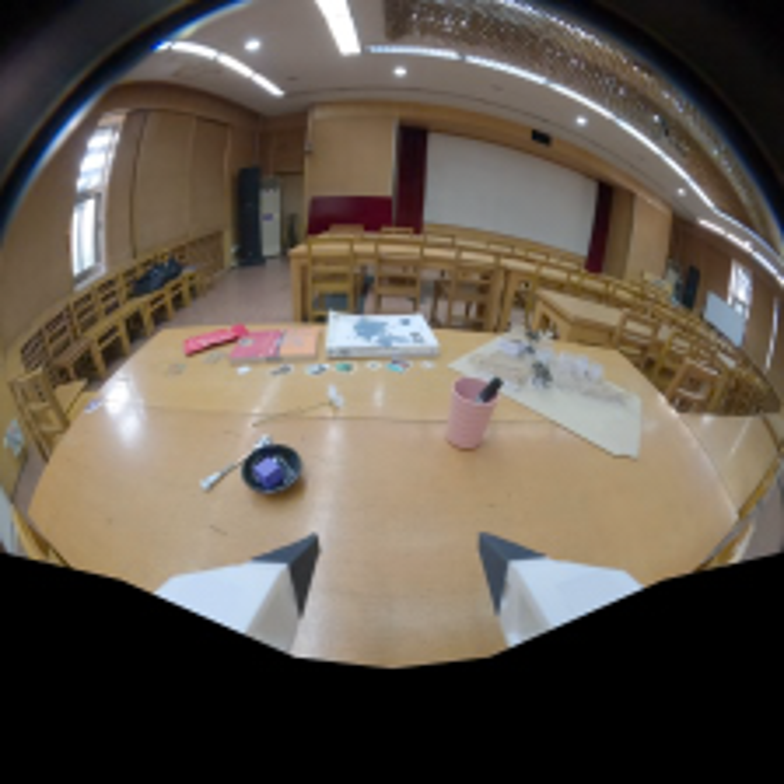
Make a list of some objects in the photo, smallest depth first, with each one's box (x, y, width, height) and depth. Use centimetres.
- purple cube: [252, 458, 32, 32], 38.5 cm
- black bowl: [242, 444, 59, 50], 44.3 cm
- pink cup: [448, 378, 49, 70], 47.2 cm
- pink book: [231, 329, 53, 35], 74.0 cm
- red packet: [186, 326, 62, 31], 79.5 cm
- wooden chair: [612, 312, 46, 59], 127.3 cm
- wooden chair: [304, 242, 53, 80], 220.9 cm
- wooden chair: [374, 252, 46, 63], 260.7 cm
- wooden chair: [430, 256, 67, 73], 265.6 cm
- black speaker: [238, 168, 24, 98], 442.0 cm
- white projector screen: [424, 133, 174, 123], 512.1 cm

